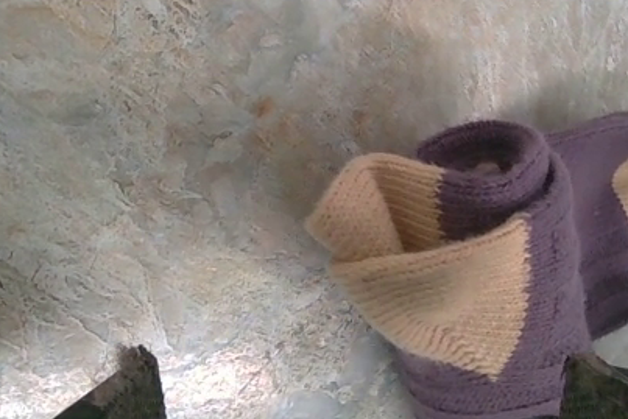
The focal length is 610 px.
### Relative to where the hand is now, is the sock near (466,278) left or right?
Right

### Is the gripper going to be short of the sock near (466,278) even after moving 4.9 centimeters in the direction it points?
No

